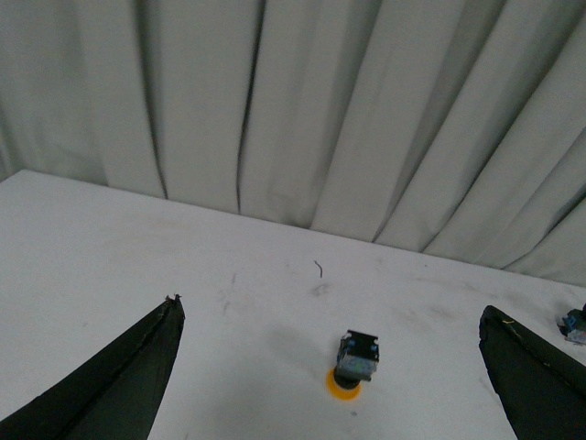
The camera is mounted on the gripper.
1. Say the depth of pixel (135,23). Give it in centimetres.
42.1
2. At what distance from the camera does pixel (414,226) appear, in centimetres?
56.9
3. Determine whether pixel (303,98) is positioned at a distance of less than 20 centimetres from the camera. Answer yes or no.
no
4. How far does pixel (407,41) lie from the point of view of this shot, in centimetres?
39.3
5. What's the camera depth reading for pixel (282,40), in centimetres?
41.4
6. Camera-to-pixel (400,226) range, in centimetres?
57.2
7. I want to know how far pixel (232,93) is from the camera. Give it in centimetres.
45.8
